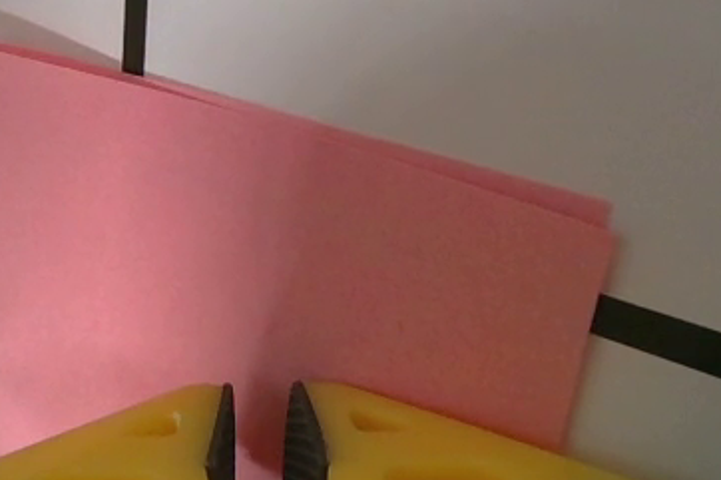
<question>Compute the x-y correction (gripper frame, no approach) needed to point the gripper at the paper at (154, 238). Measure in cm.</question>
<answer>left by 1.5 centimeters and up by 1.5 centimeters</answer>
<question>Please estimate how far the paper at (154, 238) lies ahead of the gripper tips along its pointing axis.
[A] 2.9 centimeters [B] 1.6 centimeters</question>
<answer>[B] 1.6 centimeters</answer>
